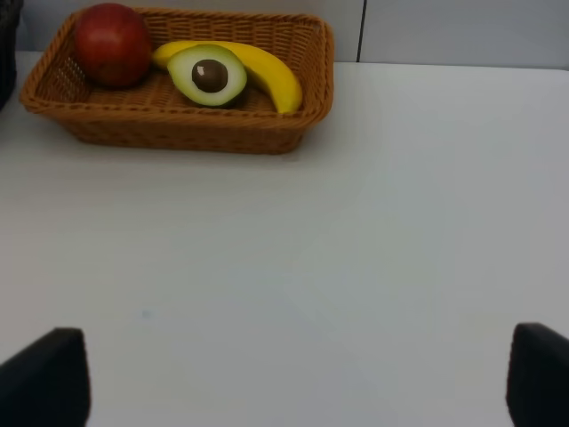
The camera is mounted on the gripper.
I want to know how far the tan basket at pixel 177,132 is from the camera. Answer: Approximately 519 mm.
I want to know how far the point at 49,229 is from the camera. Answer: Approximately 483 mm.
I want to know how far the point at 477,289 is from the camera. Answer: Approximately 445 mm.
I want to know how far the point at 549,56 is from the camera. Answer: Approximately 658 mm.
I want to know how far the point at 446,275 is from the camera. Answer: Approximately 454 mm.
